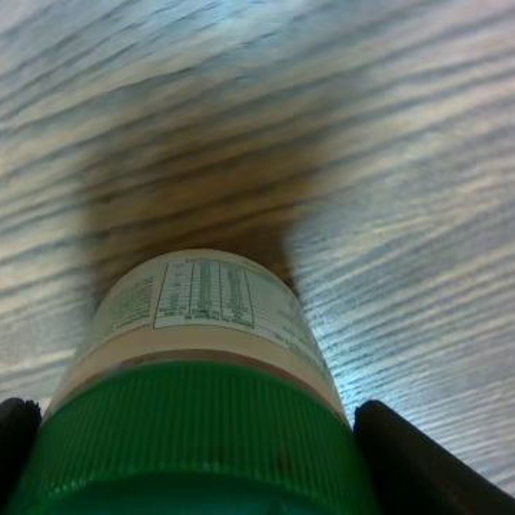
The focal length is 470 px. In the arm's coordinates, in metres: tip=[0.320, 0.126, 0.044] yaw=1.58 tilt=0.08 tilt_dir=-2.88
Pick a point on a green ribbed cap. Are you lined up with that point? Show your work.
Green ribbed cap: pixel (193, 437)
Where the gripper would land: (202, 310)
Gap right in the picture ≈ 0.001 m
Gap up in the picture ≈ 0.020 m (measured in the arm's xy plane; from this camera angle, the point appears below the landing spot)
Picture right, in the arm's axes = (cos(yaw), sin(yaw)) = (cos(1.58), sin(1.58)) = (-0.009, 1.000)
Picture up, in the arm's axes = (-sin(yaw), cos(yaw)) = (-1.000, -0.009)
Move = gap right × picture right + gap up × picture up = 0.001 × (-0.009, 1.000) + 0.020 × (-1.000, -0.009) = (-0.020, 0.001) m
New position = tip + move = (0.320, 0.126) + (-0.020, 0.001) = (0.300, 0.127) m
Length of the move = √((-0.020)² + 0.001²) = 0.02002 m
Lined up (within 0.02 m)? 0.02002 ≥ 0.02, so no
